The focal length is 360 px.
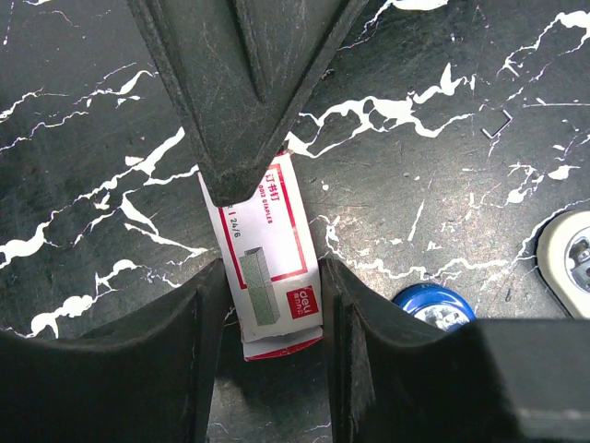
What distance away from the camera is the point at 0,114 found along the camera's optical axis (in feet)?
0.51

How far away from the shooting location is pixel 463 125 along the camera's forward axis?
0.15 m

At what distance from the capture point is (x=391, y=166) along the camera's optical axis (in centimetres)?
15.5

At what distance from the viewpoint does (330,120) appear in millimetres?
155

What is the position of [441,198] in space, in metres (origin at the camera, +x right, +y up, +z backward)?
(0.062, 0.011, -0.154)

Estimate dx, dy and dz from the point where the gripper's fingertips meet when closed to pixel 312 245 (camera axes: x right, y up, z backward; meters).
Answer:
(0.015, 0.008, -0.005)

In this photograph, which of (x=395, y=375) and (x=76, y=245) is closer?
(x=395, y=375)

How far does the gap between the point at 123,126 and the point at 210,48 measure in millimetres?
86

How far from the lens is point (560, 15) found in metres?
0.16

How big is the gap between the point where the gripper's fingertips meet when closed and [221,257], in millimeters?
24

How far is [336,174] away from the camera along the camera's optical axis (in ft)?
0.51

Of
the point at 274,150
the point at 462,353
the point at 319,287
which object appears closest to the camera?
the point at 462,353

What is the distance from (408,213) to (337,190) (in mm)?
32

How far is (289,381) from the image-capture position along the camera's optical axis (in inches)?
6.01

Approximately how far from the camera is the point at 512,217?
15.4 cm

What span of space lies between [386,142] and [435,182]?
27 mm

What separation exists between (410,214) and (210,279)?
88 millimetres

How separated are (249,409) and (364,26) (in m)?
0.17

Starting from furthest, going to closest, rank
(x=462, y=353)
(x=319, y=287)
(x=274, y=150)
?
(x=319, y=287), (x=274, y=150), (x=462, y=353)

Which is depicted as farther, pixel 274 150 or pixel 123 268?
pixel 123 268

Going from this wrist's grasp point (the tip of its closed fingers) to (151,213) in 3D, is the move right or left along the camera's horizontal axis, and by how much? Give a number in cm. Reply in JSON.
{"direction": "left", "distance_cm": 5.3}

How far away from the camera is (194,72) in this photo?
0.09 m

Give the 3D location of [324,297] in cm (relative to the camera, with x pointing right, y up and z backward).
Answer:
(1.1, -2.8, -13.9)

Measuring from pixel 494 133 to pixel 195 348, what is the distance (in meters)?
0.15

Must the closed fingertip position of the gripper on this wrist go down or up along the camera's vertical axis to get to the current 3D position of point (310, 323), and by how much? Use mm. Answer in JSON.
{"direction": "down", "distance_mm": 22}

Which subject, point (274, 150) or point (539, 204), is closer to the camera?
point (274, 150)

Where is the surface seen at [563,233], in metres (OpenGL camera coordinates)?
(0.110, -0.004, -0.147)
